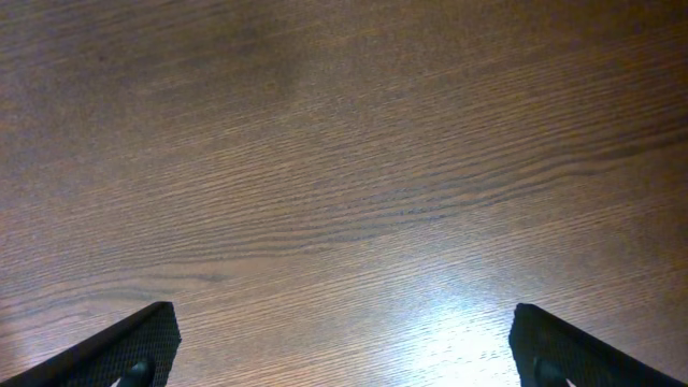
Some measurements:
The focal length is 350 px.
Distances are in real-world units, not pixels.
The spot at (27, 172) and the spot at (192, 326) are 15 cm apart.
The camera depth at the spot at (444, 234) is 24 cm.
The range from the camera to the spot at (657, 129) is 24 cm.
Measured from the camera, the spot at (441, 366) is 25 cm away.
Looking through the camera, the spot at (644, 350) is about 25 cm away.
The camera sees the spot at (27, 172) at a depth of 23 cm.
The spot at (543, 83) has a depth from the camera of 24 cm.
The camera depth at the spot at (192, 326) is 24 cm.
